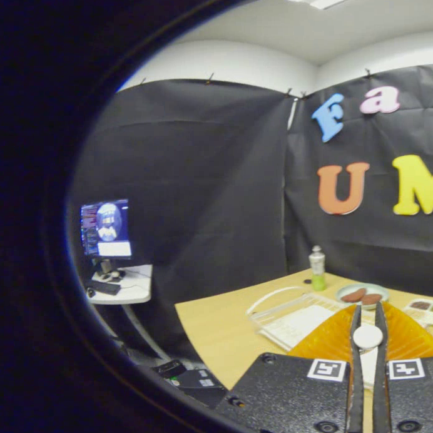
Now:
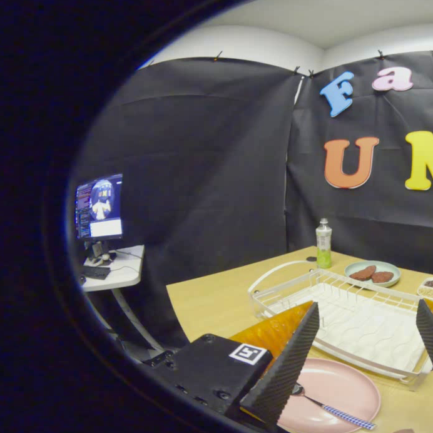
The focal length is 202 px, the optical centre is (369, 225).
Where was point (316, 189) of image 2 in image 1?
[312, 214]
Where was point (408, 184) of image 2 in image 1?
[396, 210]
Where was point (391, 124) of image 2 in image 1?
[379, 148]
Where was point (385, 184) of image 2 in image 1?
[376, 209]
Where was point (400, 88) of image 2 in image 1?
[387, 110]
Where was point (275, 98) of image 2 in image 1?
[270, 122]
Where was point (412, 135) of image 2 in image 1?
[399, 160]
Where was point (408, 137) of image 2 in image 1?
[395, 162]
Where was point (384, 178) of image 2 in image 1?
[374, 203]
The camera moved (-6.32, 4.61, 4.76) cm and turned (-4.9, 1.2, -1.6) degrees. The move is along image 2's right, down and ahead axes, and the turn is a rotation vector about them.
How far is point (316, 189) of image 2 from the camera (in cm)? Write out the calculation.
In image 1: (312, 214)
Lens distortion: too large to triangulate
Estimated depth ≈ 107.1 cm
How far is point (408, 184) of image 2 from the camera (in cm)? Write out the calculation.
In image 1: (396, 210)
Lens distortion: too large to triangulate
Estimated depth ≈ 87.7 cm
